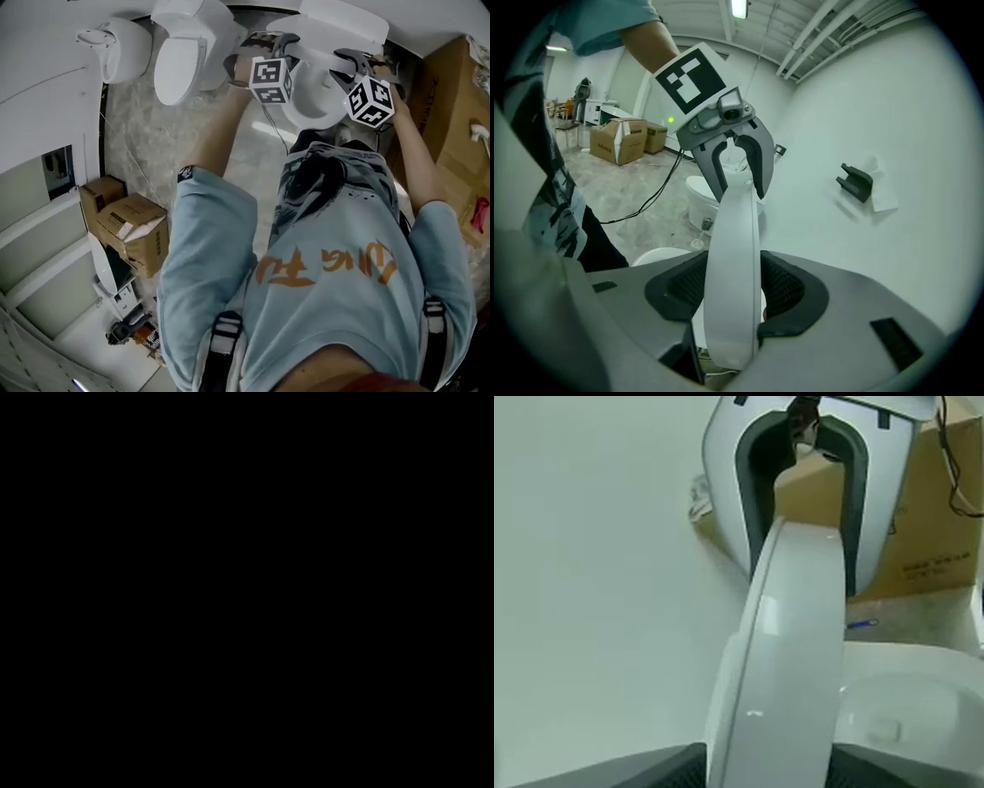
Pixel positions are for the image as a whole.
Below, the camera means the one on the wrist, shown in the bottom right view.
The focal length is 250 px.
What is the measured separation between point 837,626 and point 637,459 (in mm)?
824

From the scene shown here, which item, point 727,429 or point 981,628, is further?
point 981,628

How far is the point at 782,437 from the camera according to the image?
134 millimetres

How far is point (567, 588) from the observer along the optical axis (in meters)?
0.510

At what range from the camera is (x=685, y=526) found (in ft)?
2.709

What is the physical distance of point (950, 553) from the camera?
2.189 ft

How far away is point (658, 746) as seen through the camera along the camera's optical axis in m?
0.583

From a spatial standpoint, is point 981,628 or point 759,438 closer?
point 759,438

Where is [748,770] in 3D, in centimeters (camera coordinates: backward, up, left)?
(-7.5, -6.1, -0.2)

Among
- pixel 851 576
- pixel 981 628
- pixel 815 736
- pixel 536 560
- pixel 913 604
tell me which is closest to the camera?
pixel 815 736

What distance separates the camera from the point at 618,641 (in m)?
0.578

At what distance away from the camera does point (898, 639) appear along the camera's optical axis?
85.2 cm

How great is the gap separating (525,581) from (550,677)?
200mm

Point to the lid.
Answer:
[785,696]

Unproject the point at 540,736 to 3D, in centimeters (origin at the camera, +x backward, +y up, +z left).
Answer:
(-39.1, -27.1, 40.0)

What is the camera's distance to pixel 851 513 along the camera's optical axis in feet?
0.379

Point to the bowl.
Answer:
(937, 721)

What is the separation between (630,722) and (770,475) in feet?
2.023
